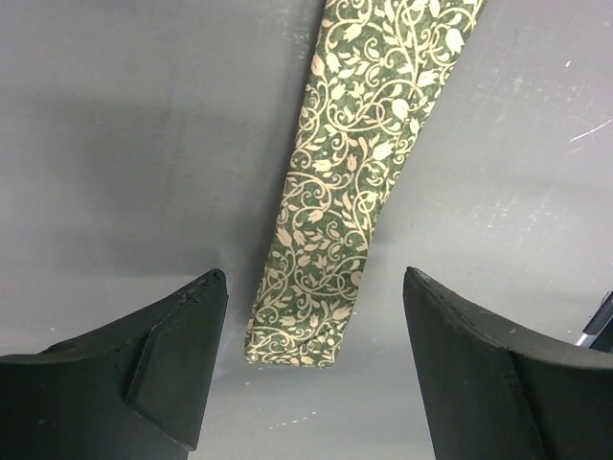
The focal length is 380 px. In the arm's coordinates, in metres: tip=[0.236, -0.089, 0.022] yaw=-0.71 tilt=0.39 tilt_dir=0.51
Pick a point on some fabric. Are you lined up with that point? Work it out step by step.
Fabric: at (386, 53)
Where the gripper would land: (313, 278)
Offset right in the picture ≈ 0.024 m
Offset up in the picture ≈ 0.081 m
Picture right, in the arm's axes = (cos(yaw), sin(yaw)) = (cos(-0.71), sin(-0.71)) = (0.758, -0.652)
Picture up, in the arm's axes = (-sin(yaw), cos(yaw)) = (0.652, 0.758)
Move = offset right × picture right + offset up × picture up = 0.024 × (0.758, -0.652) + 0.081 × (0.652, 0.758) = (0.071, 0.046) m
New position = tip + move = (0.236, -0.089) + (0.071, 0.046) = (0.307, -0.043) m
Length of the move = √(0.071² + 0.046²) = 0.085 m
Lined up (within 0.02 m)? 0.085 ≥ 0.02, so no
